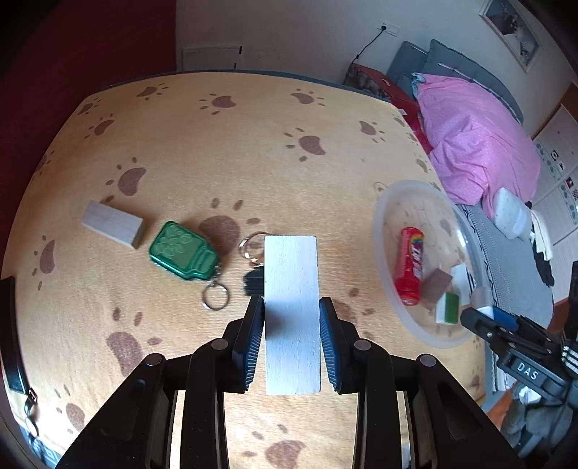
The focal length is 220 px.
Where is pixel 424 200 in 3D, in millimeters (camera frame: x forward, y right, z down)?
(308, 218, -71)

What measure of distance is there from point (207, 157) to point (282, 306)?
21.7cm

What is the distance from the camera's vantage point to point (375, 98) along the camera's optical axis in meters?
0.430

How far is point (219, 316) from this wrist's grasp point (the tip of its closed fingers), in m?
0.088

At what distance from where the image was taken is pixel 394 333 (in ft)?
0.701

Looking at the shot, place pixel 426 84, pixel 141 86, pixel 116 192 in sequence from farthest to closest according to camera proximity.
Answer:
pixel 426 84
pixel 141 86
pixel 116 192

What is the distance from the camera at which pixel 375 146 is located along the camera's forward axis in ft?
1.095

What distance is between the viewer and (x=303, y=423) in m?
0.160

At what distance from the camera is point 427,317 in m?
0.230

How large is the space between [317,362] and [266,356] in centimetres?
2.7

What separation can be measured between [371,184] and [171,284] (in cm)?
27.7

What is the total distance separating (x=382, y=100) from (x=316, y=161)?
0.355 metres

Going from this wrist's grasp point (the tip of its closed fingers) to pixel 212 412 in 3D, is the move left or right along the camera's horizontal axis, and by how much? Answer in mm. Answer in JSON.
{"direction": "left", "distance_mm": 21}

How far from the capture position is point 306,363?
0.106m

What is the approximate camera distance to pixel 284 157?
273mm

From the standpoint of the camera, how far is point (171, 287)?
0.605 ft

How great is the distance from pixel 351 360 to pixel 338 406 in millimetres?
154

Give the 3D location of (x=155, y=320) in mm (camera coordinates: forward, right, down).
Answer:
(169, -123, 69)

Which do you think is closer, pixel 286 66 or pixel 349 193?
pixel 349 193

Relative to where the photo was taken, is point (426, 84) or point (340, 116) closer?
point (340, 116)

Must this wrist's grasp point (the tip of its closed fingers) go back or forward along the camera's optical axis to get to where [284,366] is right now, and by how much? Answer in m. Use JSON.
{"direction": "back", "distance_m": 0.025}

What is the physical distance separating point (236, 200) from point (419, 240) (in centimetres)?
21.6

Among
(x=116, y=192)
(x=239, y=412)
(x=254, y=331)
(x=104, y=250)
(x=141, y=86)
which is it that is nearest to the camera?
(x=254, y=331)

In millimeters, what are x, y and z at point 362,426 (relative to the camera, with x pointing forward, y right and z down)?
(44, 20, 50)

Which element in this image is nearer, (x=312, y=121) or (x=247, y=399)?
(x=247, y=399)

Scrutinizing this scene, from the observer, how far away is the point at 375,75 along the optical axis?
1.084 metres

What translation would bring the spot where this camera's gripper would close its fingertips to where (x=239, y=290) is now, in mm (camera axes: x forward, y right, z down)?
(68, -46, 7)
